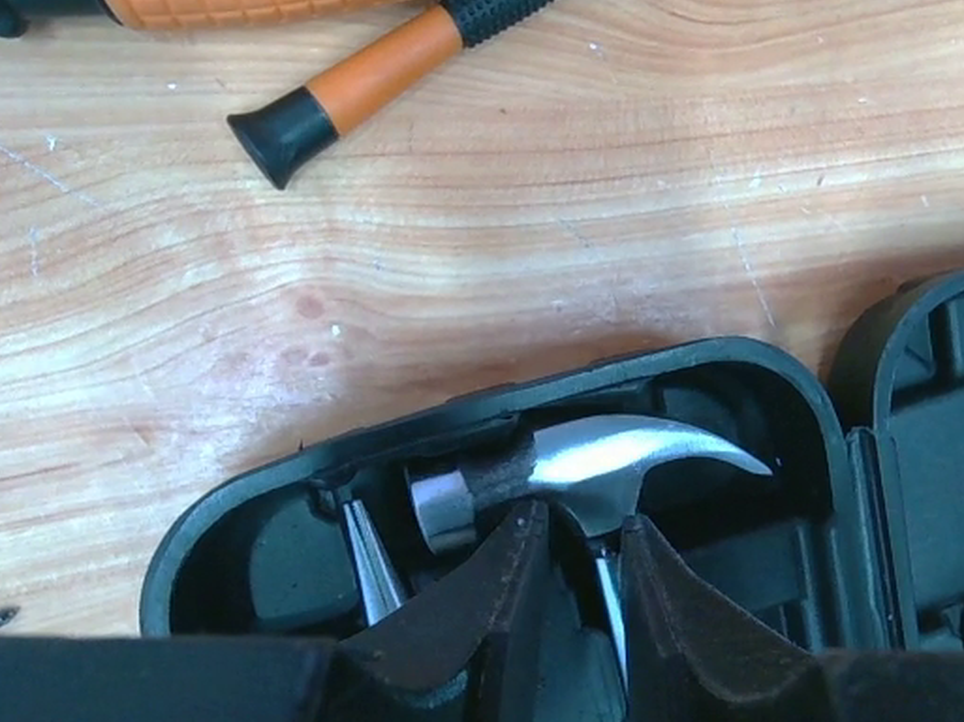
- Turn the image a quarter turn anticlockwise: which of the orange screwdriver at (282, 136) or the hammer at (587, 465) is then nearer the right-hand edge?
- The hammer
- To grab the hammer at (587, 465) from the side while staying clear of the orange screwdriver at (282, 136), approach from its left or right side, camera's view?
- Right
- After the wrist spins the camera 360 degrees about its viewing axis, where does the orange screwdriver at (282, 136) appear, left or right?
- Left
